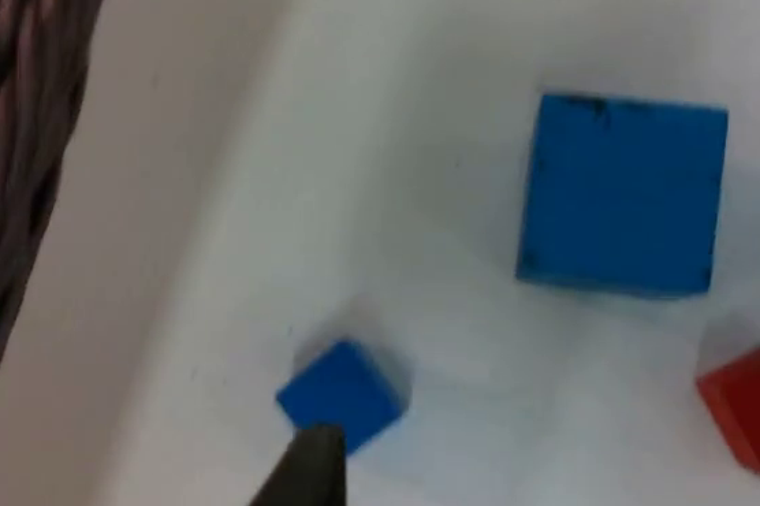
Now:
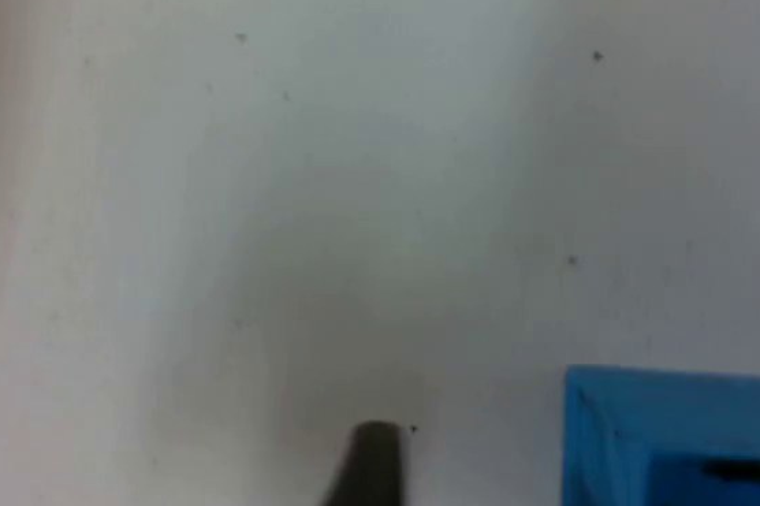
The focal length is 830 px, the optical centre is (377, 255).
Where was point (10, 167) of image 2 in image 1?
[285, 26]
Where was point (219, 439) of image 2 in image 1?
[368, 156]
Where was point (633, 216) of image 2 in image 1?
[571, 62]
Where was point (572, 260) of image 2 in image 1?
[542, 81]
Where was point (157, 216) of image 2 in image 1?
[350, 52]
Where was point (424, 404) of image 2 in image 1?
[466, 144]
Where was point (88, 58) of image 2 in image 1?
out of view
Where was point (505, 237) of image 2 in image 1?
[511, 68]
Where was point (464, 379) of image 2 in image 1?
[486, 133]
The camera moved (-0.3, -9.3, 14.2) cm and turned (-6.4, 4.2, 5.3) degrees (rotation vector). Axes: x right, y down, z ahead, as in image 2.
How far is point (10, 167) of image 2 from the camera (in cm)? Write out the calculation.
In image 1: (285, 26)
Lens distortion: small
Corrected for the turn = (285, 26) rotated by (6.4, -4.2, -5.3) degrees = (192, -68)
Shift in y = -68 - 167 = -235 px
Pixels from centre = -68 - 255 = -323 px
Depth = (focal length · move down - pixels from centre · move ahead) / shift = (830 · (-9.3) - (-323) · 14.2) / (-235) = (-7719 - (-4586.6)) / (-235) = -3132.4 / (-235) = 13.3 cm
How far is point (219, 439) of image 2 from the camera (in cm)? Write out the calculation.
In image 1: (368, 156)
Lens distortion: small
Corrected for the turn = (368, 156) rotated by (6.4, -4.2, -5.3) degrees = (293, 64)
Shift in y = 64 - 439 = -375 px
Pixels from centre = 64 - 255 = -191 px
Depth = (focal length · move down - pixels from centre · move ahead) / shift = (830 · (-9.3) - (-191) · 14.2) / (-375) = (-7719 - (-2712.2)) / (-375) = -5006.8 / (-375) = 13.4 cm
